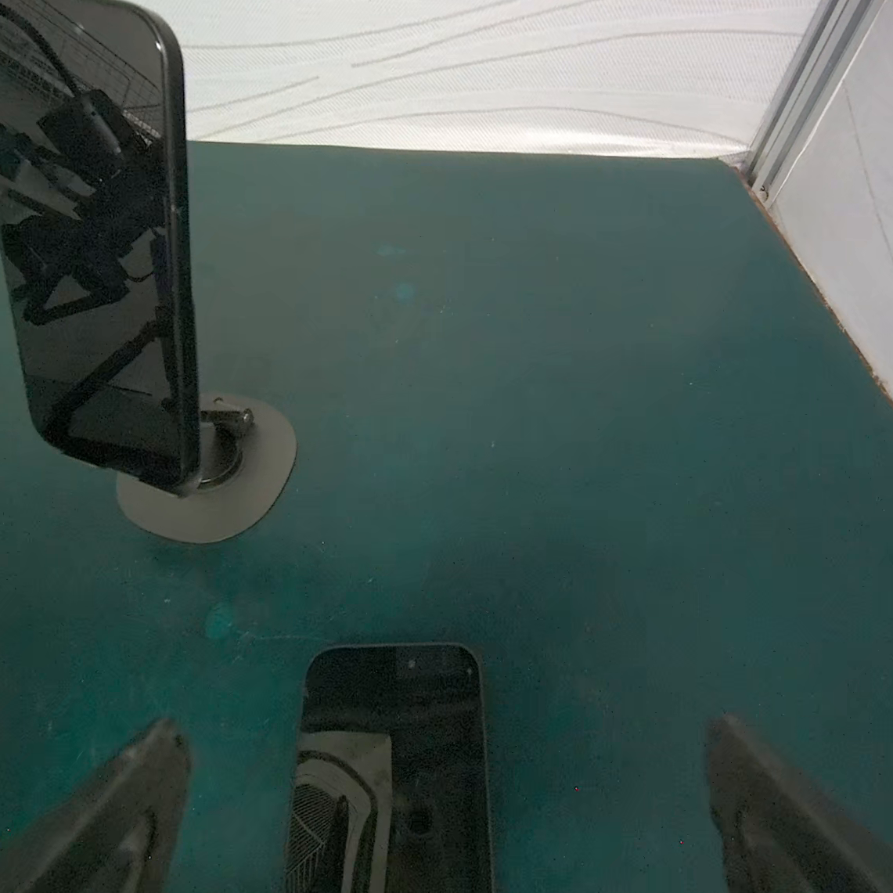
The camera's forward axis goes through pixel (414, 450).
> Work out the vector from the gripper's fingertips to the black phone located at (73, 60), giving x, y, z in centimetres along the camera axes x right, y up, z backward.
(-10.6, 15.5, -5.8)
